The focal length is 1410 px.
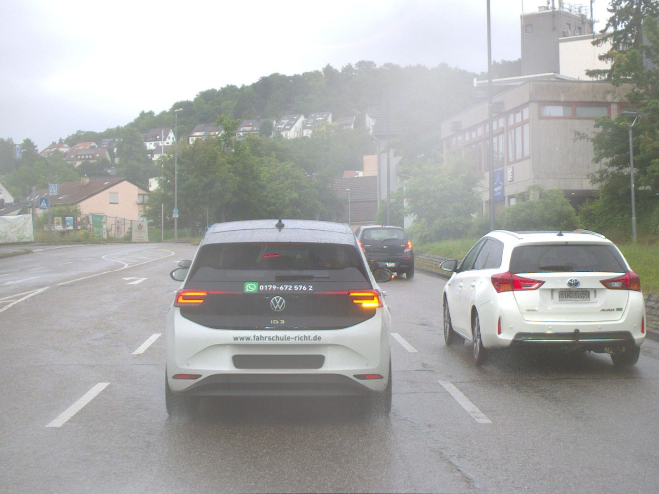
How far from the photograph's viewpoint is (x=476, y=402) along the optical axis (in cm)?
1209

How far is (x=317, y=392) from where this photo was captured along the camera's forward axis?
10.0 m

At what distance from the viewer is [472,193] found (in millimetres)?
53866

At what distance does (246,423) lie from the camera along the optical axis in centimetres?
1041

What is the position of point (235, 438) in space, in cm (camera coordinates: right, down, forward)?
(-67, 136, 1006)

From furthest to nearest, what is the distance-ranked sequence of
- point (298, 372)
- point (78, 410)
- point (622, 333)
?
point (622, 333), point (78, 410), point (298, 372)

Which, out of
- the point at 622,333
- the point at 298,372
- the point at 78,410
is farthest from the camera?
the point at 622,333

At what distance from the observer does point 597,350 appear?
1368 centimetres

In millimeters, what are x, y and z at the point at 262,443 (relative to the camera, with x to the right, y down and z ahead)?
(-472, 1380, 9988)

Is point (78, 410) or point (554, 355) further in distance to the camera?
point (554, 355)

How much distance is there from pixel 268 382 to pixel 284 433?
389 mm

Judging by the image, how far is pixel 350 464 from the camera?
9952 millimetres

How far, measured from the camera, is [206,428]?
10.4 m

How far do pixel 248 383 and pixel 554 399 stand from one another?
15.5 ft

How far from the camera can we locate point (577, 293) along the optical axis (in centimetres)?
1382

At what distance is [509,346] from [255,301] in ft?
15.4

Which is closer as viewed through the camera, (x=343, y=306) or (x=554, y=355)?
(x=343, y=306)

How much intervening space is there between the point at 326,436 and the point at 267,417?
495 mm

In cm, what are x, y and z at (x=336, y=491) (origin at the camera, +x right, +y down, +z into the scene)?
(4, 139, 810)

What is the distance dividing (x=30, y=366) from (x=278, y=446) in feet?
19.1

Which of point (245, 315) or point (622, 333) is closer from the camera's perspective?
point (245, 315)

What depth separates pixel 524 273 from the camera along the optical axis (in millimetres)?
14038

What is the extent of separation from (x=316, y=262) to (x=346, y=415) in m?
1.19
